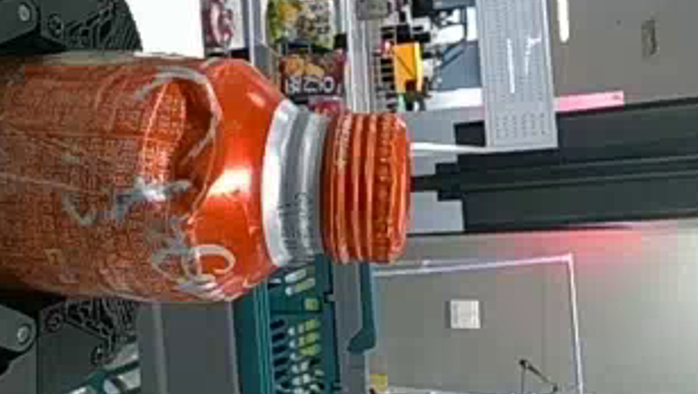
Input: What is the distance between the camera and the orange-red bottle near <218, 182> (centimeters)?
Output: approx. 11.7 centimeters
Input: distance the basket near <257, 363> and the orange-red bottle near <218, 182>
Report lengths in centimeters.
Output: approx. 12.4 centimeters
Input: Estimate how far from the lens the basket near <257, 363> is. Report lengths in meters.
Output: approx. 0.214 meters
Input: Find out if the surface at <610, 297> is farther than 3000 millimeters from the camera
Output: no
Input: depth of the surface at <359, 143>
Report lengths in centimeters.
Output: approx. 12.7 centimeters
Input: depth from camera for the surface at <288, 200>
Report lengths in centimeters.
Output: approx. 12.8 centimeters
